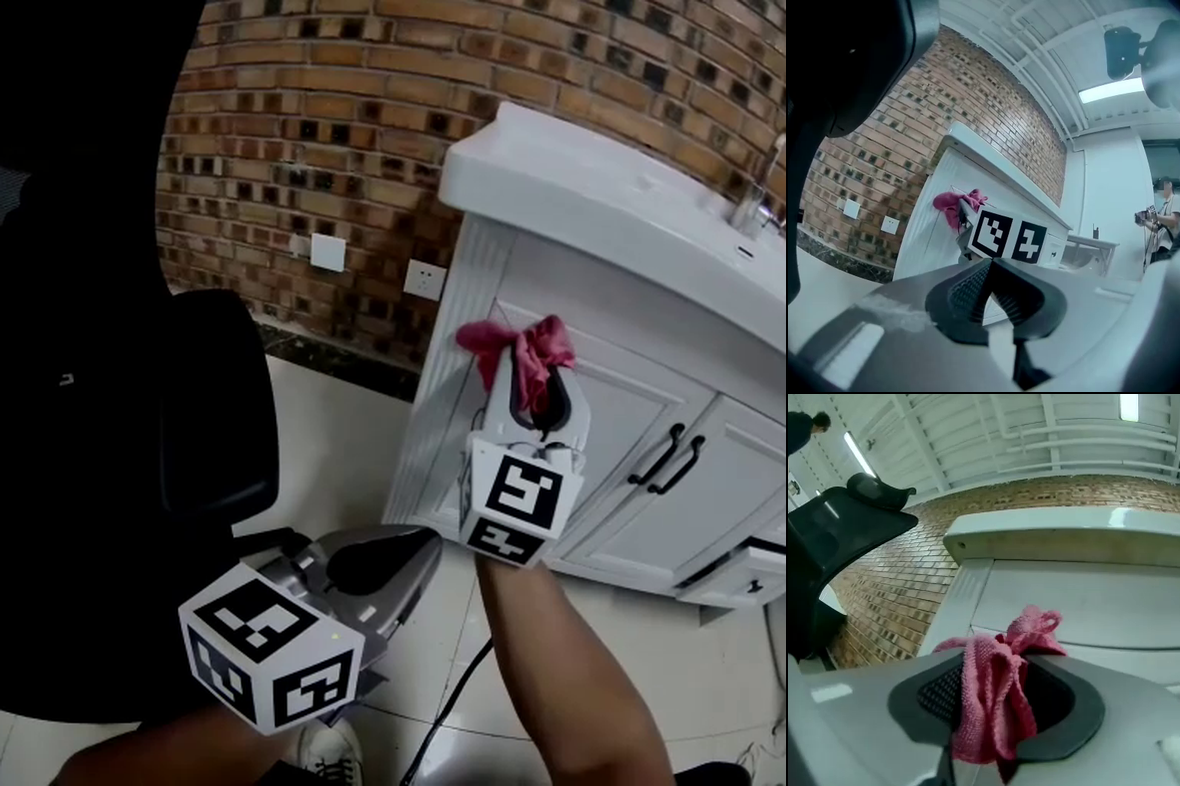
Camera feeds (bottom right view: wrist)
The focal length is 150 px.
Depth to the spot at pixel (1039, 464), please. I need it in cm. 139.9
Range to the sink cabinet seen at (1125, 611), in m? 0.103
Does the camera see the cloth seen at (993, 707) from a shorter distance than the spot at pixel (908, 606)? yes
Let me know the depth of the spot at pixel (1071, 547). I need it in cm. 13.7
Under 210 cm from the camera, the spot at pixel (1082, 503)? yes
